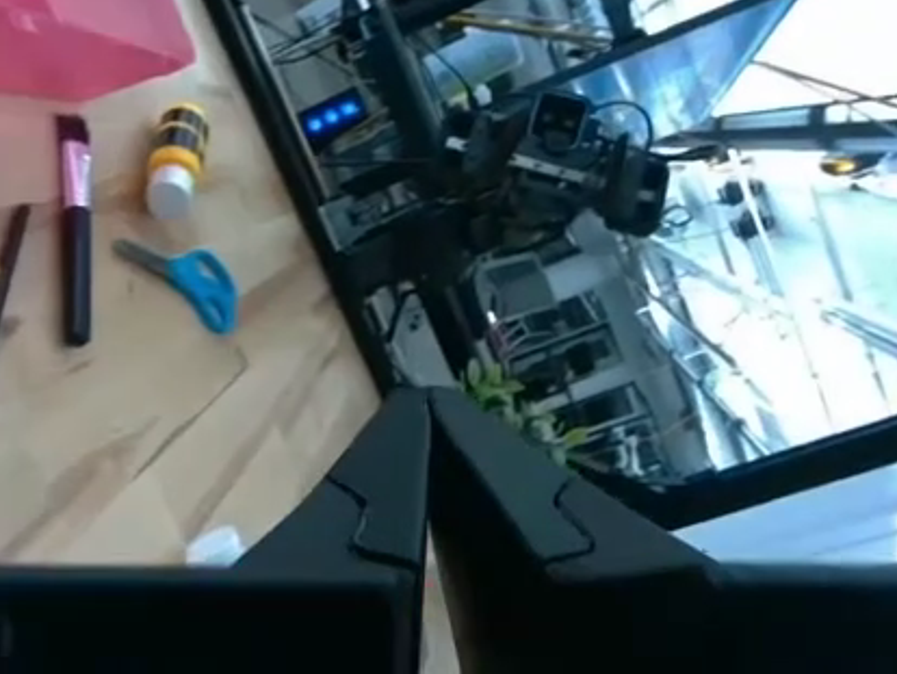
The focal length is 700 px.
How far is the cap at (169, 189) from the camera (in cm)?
40.7
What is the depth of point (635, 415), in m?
3.869
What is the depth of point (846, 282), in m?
3.612
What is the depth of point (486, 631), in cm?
7.3
